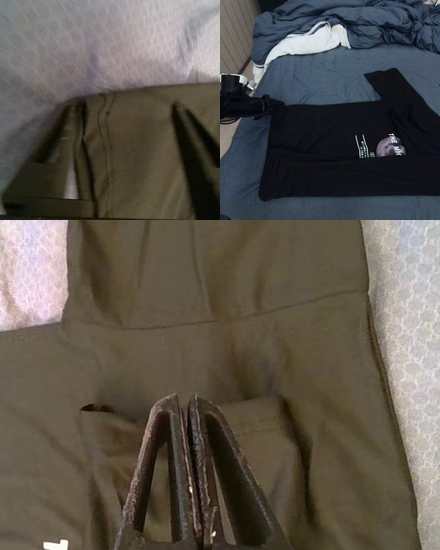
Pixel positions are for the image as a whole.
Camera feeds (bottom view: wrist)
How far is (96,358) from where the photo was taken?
0.287 m

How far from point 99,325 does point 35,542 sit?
6.77 inches

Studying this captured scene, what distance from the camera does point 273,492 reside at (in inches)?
9.63

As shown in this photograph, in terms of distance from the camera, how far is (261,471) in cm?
24.7

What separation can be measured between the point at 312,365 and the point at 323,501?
7.5 centimetres

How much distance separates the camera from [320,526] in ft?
0.788

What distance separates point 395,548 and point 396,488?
3.0cm

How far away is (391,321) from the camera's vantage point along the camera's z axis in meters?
0.244

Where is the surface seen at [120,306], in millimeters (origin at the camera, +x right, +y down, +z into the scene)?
(-66, -51, 280)

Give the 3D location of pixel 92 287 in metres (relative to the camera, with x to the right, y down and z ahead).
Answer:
(-0.084, -0.064, 0.275)

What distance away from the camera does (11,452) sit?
30.9 centimetres

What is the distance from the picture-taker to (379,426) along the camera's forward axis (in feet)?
0.787

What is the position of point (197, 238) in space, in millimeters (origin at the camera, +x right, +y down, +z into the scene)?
(-15, -89, 270)

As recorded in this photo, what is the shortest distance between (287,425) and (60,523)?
17.9 centimetres

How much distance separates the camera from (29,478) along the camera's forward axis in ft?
0.996

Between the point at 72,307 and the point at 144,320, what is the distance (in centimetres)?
5.3

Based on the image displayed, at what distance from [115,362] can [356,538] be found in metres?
0.177

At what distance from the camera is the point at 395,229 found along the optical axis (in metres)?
0.244
